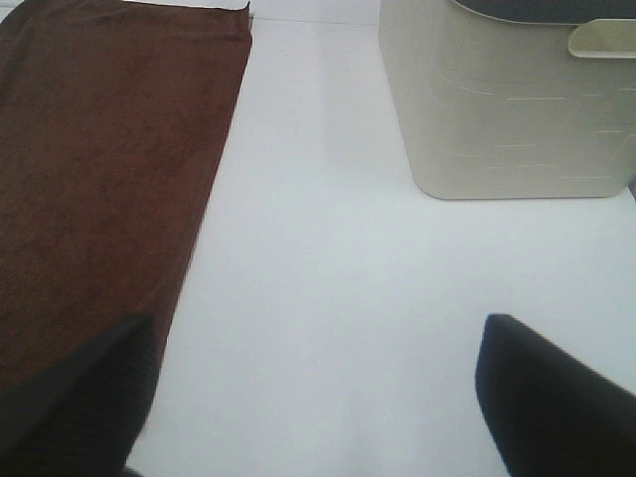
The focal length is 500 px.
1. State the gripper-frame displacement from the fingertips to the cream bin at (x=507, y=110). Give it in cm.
14.3 centimetres to the right, 1.8 centimetres up and 26.4 centimetres forward
